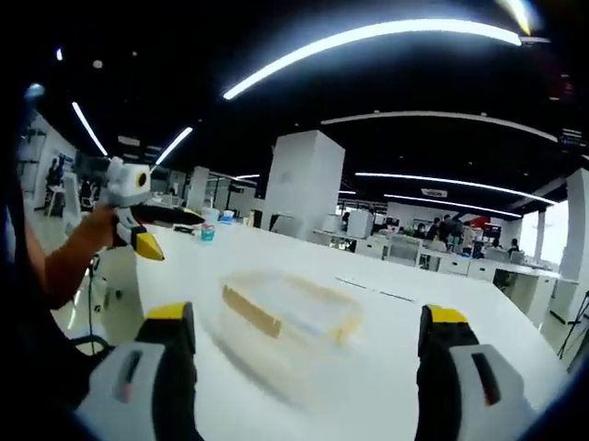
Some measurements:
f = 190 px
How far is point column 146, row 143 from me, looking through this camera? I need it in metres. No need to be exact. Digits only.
4.3
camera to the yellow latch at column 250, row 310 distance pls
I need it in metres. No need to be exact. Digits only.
0.2
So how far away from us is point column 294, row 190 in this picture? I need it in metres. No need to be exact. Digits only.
3.4
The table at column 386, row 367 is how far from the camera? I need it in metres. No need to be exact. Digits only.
0.2
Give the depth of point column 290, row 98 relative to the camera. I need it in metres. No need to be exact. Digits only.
2.6
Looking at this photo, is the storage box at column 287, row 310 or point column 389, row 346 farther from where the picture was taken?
storage box at column 287, row 310
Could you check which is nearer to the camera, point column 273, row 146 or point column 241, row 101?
point column 241, row 101
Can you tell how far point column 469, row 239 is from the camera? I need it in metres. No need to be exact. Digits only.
4.2
